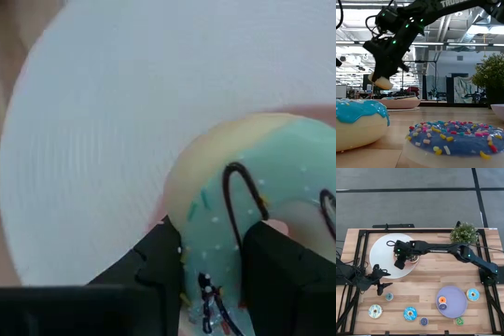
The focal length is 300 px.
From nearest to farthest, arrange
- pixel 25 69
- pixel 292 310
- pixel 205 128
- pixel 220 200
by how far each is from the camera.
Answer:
pixel 292 310 → pixel 220 200 → pixel 205 128 → pixel 25 69

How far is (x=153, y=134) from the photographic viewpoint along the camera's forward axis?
0.203 m

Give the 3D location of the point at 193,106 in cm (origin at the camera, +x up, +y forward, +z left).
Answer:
(4.1, 20.5, -1.7)

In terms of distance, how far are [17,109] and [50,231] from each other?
0.093 meters

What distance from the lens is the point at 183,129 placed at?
0.201m

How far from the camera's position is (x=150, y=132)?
0.668 ft

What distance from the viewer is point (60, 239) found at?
193 millimetres

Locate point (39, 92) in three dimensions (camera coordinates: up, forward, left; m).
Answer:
(0.054, 0.222, 0.092)

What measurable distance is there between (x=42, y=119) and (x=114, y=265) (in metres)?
0.176

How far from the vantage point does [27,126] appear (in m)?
0.217

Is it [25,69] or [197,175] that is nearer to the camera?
[197,175]

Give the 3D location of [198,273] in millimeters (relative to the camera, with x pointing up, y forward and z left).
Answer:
(-29, 83, -8)

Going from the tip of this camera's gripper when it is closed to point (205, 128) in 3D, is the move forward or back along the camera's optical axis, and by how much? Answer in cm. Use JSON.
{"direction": "forward", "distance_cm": 9.1}

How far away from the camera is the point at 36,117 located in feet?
0.714

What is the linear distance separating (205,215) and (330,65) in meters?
0.173

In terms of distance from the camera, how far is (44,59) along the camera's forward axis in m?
0.230

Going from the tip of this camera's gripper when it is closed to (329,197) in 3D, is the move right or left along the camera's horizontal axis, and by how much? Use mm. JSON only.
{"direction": "right", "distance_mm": 33}

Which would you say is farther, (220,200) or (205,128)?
(205,128)

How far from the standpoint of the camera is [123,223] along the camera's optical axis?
0.625ft

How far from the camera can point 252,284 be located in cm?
8.3

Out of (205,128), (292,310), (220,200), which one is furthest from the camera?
(205,128)

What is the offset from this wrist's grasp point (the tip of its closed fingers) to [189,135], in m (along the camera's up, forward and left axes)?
(0.041, 0.091, 0.000)

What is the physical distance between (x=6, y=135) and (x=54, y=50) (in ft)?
0.238

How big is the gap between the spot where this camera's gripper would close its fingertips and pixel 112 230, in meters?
0.097

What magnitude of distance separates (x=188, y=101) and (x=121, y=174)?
66mm

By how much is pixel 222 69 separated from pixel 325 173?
142 millimetres
